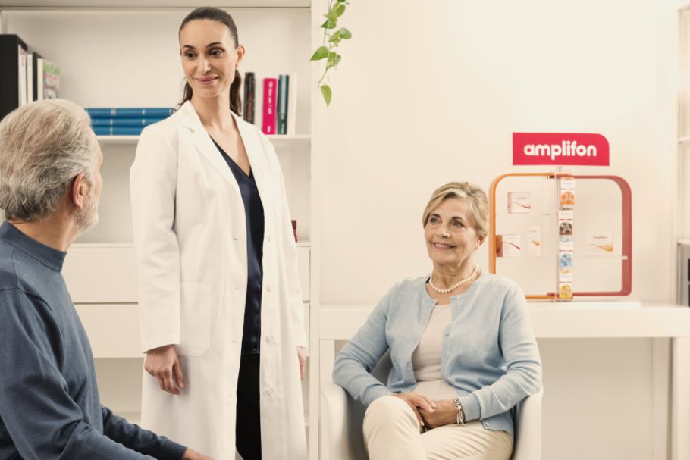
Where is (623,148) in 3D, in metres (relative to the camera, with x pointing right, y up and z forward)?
(1.10, 0.32, 4.11)

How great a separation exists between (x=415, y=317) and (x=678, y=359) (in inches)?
51.2

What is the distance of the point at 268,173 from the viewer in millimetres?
2762

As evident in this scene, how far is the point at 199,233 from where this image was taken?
2.59 m

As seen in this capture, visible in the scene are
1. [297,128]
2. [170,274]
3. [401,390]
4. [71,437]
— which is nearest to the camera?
[71,437]

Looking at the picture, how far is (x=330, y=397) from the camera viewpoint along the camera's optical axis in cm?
291

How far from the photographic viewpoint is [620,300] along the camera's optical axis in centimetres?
396

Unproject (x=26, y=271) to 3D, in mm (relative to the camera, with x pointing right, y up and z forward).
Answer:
(-542, -71, 1736)

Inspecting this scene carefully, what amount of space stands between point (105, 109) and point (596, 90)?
1904 mm

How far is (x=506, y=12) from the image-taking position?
4.09 meters

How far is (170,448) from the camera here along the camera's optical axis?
2.02m

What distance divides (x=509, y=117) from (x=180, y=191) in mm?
1853

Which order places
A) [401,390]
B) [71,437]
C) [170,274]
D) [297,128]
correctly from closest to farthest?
[71,437], [170,274], [401,390], [297,128]

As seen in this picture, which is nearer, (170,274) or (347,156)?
(170,274)

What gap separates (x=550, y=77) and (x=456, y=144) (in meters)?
0.45

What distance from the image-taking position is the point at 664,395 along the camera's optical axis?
4.10m

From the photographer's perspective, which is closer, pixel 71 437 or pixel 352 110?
pixel 71 437

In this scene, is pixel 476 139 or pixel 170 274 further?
pixel 476 139

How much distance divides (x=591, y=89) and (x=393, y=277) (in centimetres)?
108

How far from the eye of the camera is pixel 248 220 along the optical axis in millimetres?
2659

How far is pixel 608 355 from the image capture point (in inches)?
161

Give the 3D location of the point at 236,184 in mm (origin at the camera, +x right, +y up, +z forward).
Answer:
(-280, 117, 2638)

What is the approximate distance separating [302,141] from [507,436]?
1.51 m
